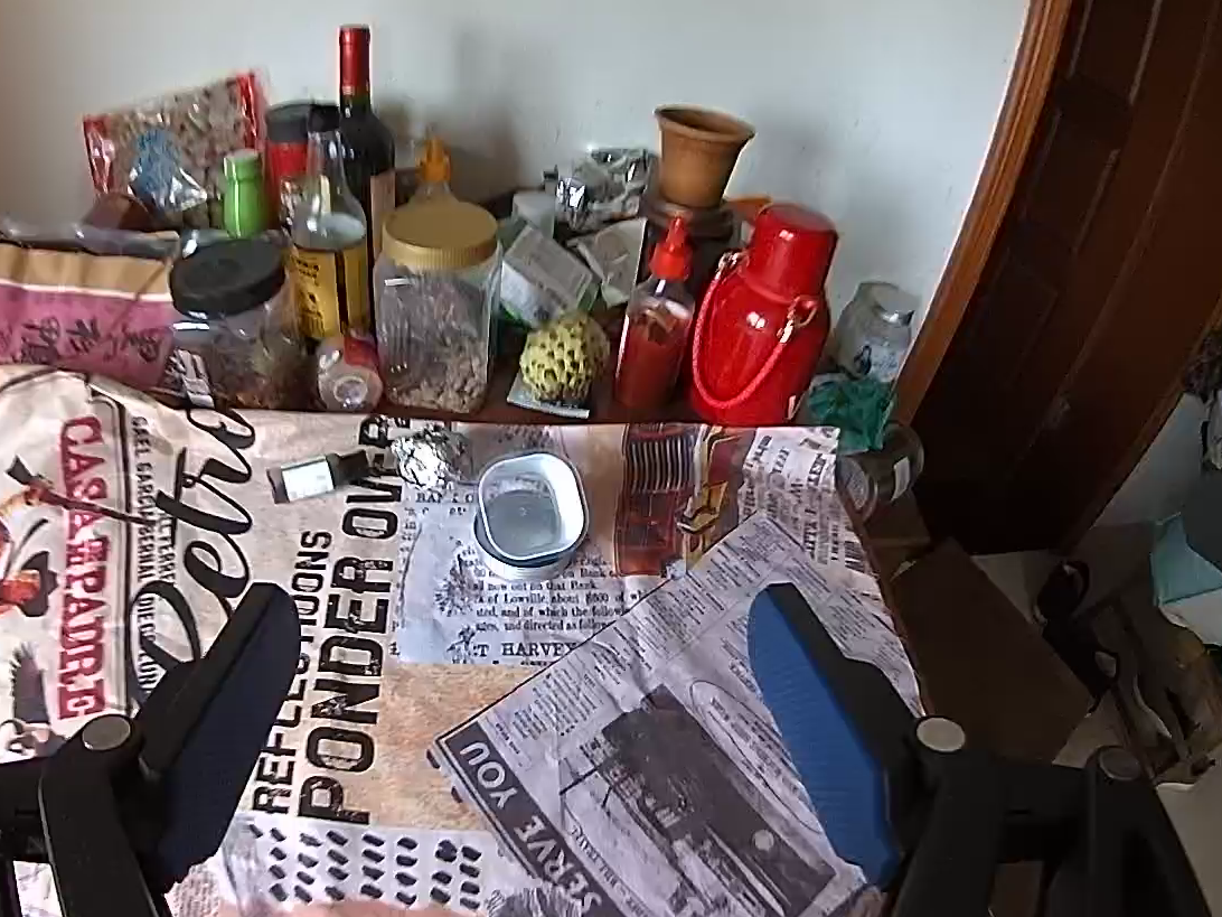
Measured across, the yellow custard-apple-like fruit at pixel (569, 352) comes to 66 millimeters.
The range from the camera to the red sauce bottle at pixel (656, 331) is 564 millimeters.
